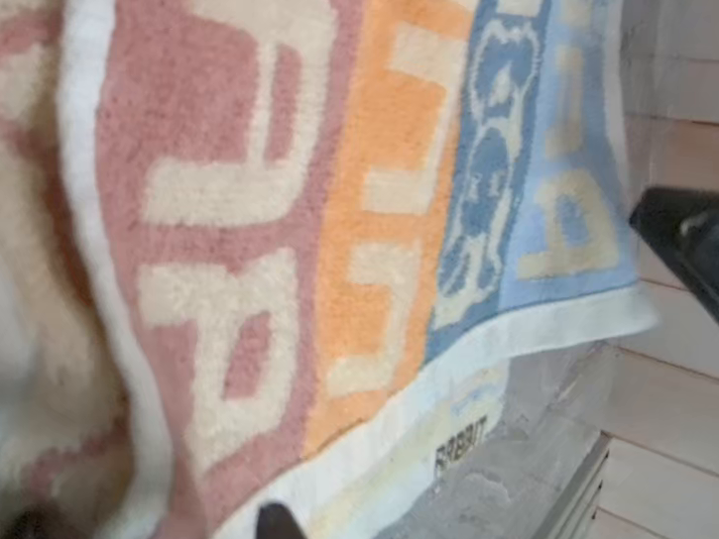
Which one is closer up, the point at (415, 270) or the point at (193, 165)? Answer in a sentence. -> Weighing the point at (415, 270) against the point at (193, 165) for camera distance, the nearer is the point at (193, 165).
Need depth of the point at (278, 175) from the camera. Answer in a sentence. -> From the viewpoint of this photo, the point at (278, 175) is 4.3 inches away.
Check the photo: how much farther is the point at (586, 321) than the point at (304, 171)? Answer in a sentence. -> In this image, the point at (586, 321) is behind the point at (304, 171) by roughly 7.3 inches.
